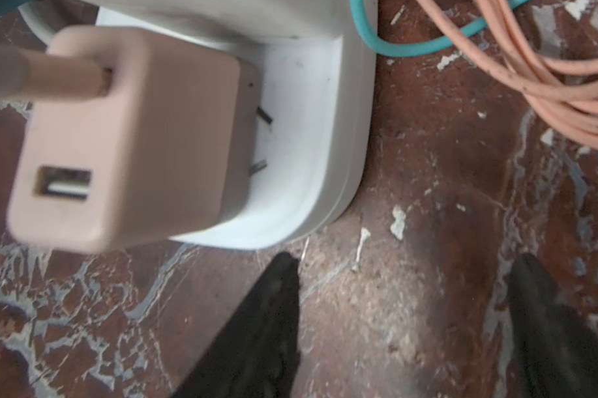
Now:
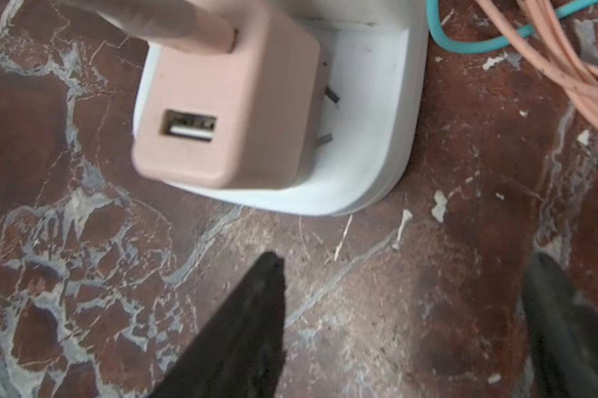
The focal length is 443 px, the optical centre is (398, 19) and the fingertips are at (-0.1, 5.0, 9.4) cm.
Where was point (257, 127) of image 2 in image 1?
[142, 175]
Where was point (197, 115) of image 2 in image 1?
[73, 170]
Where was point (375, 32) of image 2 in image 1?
[303, 45]
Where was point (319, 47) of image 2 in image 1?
[240, 68]
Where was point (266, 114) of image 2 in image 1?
[159, 158]
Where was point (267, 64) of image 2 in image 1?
[150, 103]
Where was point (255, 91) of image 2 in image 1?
[134, 136]
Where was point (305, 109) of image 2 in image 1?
[225, 139]
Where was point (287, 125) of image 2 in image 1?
[200, 161]
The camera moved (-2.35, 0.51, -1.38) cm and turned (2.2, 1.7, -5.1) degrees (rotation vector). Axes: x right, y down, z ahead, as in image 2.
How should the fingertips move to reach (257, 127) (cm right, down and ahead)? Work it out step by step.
In image 1: (142, 175)
Lens distortion: small
With the camera's turn undone = (142, 175) rotated by (-2.2, -1.7, 5.1) degrees = (106, 173)
Disparity in x = 106 - 257 = -151 px
Pixels from centre = 106 - 398 = -292 px
Depth = (focal length × move right - pixels from centre × move ahead) / disparity = (443 × (-2.35) - (-292) × (-1.38)) / (-151) = (-1041.05 - 402.96) / (-151) = -1444.01 / (-151) = 9.6 cm
Right of the camera = (x - centre x) × depth / focal length = (257 - 398) × 9.6 / 443 = -3.1 cm
Down from the camera = (y - centre y) × depth / focal length = (127 - 19) × 9.6 / 443 = 2.3 cm
From the fingertips = (right, down, depth) - fingertips = (-3.1, 2.3, 9.6) - (-0.1, 5.0, 9.4) = (-3.0, -2.7, 0.2) cm
Is that point where the fingertips would close? no
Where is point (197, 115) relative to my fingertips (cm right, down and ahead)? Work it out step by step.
In image 1: (73, 170)
Lens distortion: small
With the camera's turn undone = (73, 170) rotated by (-2.2, -1.7, 5.1) degrees = (34, 162)
Disparity in x = 34 - 197 = -163 px
Pixels from centre = 34 - 398 = -364 px
Depth = (focal length × move right - pixels from centre × move ahead) / disparity = (443 × (-2.35) - (-364) × (-1.38)) / (-163) = (-1041.05 - 502.32) / (-163) = -1543.37 / (-163) = 9.5 cm
Right of the camera = (x - centre x) × depth / focal length = (197 - 398) × 9.5 / 443 = -4.3 cm
Down from the camera = (y - centre y) × depth / focal length = (115 - 19) × 9.5 / 443 = 2.1 cm
From the fingertips = (right, down, depth) - fingertips = (-4.3, 2.1, 9.5) - (-0.1, 5.0, 9.4) = (-4.2, -2.9, 0.1) cm
Is that point where the fingertips would close? no
